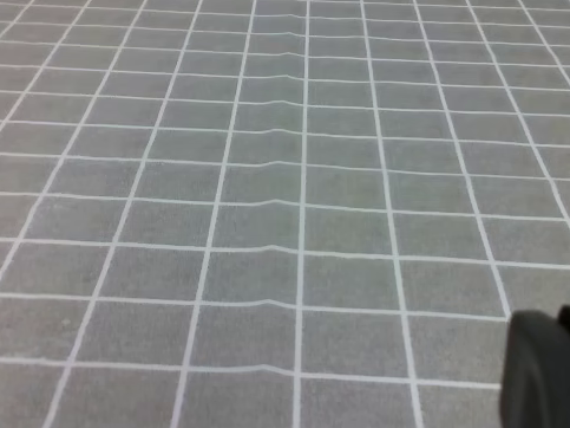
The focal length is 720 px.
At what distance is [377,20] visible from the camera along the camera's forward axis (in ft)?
2.182

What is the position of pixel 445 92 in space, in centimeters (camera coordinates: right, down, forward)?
(12.2, -9.2, 55.2)

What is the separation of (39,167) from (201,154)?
0.328ft

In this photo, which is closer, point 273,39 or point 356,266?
point 356,266

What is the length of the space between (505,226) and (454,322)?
0.091 meters

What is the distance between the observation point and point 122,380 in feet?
1.013

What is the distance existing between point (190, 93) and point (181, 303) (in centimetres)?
22.7

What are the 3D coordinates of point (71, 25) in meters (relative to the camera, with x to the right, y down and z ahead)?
(-0.188, -0.165, 0.632)

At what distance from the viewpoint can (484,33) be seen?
65.0 cm

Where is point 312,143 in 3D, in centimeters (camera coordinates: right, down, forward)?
(1.8, -4.7, 48.0)

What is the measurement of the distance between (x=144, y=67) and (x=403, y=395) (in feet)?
1.183

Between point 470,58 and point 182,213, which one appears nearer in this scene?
point 182,213

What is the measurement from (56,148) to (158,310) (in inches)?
6.71

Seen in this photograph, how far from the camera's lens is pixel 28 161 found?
448 mm

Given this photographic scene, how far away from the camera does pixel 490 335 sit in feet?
1.118

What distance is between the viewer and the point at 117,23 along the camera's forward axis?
0.641m

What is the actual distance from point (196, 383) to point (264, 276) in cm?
7.7

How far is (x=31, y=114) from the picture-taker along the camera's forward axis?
0.498 metres

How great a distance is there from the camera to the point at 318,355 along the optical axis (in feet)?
1.067

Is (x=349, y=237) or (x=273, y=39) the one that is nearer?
(x=349, y=237)

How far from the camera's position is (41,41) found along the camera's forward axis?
60.0 centimetres
